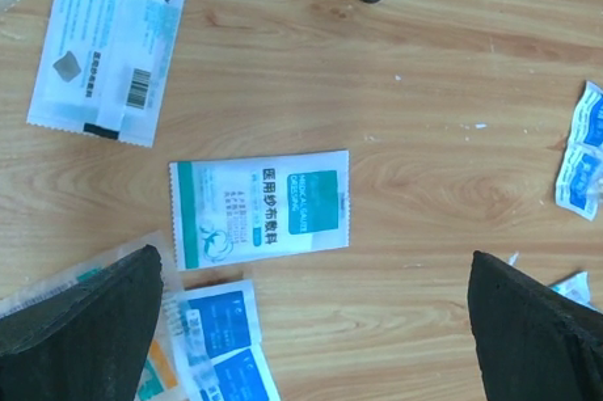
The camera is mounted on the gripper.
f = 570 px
Which should a helper touch first if told to work through the objects from right to left in this photo, the white packet at pixel column 112, row 25 or the white-and-teal packet at pixel column 260, row 207?
=> The white-and-teal packet
A point one quarter of the way from the white packet at pixel column 112, row 25 toward the white-and-teal packet at pixel column 260, row 207 lies on which side of the white packet at pixel column 112, row 25, right or left?
=> Right
If pixels are streamed from the bottom row upward, does the white packet at pixel column 112, row 25 arrive before the white-and-teal packet at pixel column 260, row 207?
=> No
